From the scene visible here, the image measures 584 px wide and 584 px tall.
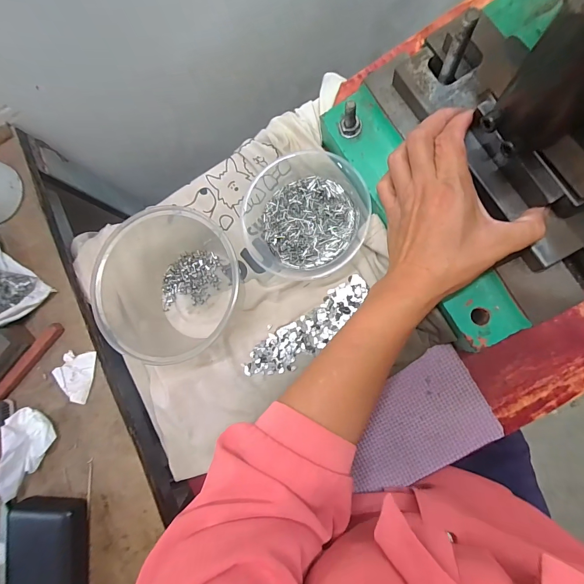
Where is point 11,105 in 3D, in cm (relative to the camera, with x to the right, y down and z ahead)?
(-31.3, -20.8, 37.3)

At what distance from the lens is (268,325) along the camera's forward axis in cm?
35.5

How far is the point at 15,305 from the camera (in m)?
0.358

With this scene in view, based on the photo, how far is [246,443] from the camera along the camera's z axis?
0.800 ft

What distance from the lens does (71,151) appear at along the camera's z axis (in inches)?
18.13

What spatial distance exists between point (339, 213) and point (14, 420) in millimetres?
395

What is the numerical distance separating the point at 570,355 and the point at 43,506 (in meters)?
0.573

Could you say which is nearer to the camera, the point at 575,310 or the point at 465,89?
the point at 465,89

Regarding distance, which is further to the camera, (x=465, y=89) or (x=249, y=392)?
(x=249, y=392)

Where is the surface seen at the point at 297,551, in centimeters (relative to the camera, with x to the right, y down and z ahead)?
(0.3, 15.6, 20.1)

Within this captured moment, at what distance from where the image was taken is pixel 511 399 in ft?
1.067

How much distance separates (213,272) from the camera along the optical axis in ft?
1.237

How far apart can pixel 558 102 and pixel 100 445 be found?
18.47 inches

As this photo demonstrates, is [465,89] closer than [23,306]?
Yes

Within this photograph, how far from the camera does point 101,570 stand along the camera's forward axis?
337 millimetres

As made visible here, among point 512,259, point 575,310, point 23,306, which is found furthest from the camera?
point 23,306

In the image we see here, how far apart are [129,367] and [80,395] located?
0.053 m

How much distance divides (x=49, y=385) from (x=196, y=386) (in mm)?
161

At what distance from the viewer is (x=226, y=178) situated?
386 mm

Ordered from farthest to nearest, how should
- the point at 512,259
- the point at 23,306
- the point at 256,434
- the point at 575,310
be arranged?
the point at 23,306
the point at 575,310
the point at 512,259
the point at 256,434

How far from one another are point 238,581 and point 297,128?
15.07 inches

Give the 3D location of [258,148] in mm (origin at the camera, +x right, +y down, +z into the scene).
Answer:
(-39, -163, 379)

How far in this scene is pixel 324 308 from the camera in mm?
342
